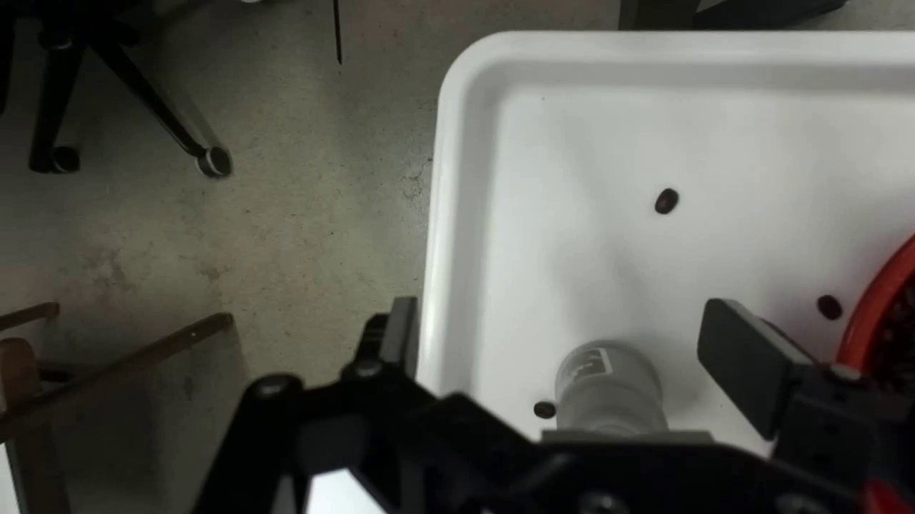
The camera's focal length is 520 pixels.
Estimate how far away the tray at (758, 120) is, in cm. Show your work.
Physical size ≈ 14.1 cm
Opposite edges: (661, 376), (683, 33)
Size in pixels = √((683 - 661)² + (376 - 33)²) = 344 px
Depth = focal length × physical size / size in pixels = 520 × 14.1 / 344 = 21.3 cm
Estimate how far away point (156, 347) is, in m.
0.966
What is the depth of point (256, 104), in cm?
111.4
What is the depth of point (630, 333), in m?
0.232
